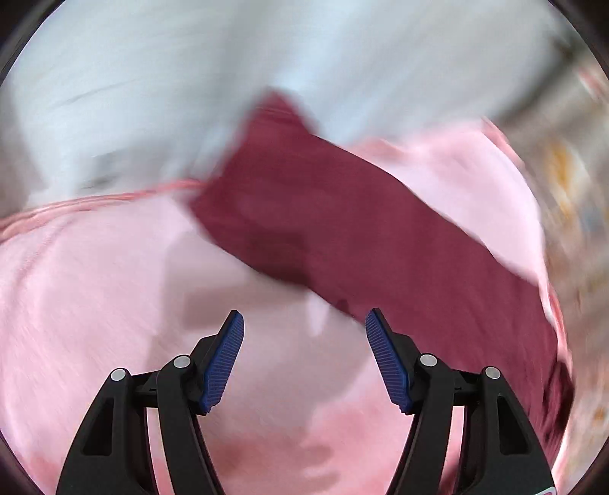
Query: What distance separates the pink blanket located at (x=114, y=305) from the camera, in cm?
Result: Somewhere near 11.3 cm.
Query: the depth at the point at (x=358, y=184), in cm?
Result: It's about 19.7 cm away.
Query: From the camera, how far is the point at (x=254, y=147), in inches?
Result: Looks like 6.0 in.
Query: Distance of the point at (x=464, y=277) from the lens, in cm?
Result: It's 20.7 cm away.
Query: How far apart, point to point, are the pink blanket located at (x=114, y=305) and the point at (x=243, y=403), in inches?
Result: About 4.1 in.
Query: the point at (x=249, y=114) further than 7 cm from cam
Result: yep
